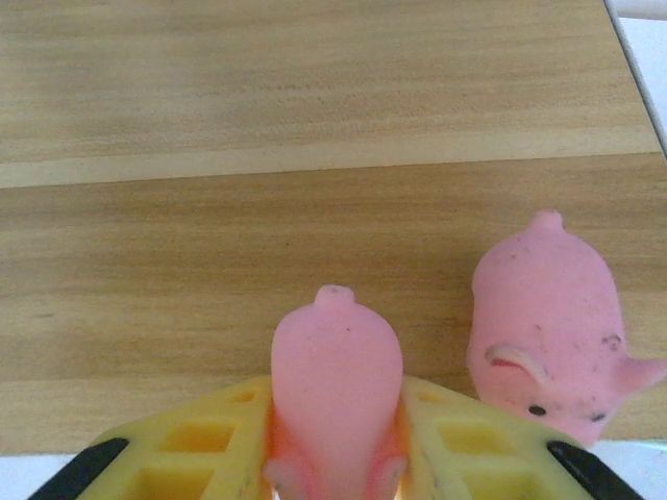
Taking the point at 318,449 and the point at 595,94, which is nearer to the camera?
the point at 318,449

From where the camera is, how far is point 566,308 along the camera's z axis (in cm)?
8.8

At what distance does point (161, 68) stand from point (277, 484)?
14.6cm

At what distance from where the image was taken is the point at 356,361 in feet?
0.255

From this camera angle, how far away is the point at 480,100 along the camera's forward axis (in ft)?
0.450

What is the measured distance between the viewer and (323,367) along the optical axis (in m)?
0.077

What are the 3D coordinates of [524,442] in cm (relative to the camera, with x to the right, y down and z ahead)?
(3.0, 3.0, 6.3)

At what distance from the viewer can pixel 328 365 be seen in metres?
0.077

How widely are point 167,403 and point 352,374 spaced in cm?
6.1

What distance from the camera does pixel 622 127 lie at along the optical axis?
5.08 inches

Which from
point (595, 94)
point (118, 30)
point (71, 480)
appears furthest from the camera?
point (118, 30)

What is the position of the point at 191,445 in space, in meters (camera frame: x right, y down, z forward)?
(-0.025, 0.034, 0.072)

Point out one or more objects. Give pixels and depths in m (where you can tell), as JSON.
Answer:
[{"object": "pink plastic pig", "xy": [335, 379], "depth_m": 0.076}, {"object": "wooden two-tier shelf", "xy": [260, 104]}]

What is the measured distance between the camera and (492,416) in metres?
0.071

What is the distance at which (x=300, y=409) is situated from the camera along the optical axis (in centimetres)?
7.4

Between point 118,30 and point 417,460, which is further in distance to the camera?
point 118,30

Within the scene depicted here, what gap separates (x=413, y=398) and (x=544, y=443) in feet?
0.076

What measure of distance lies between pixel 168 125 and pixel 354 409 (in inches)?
4.58
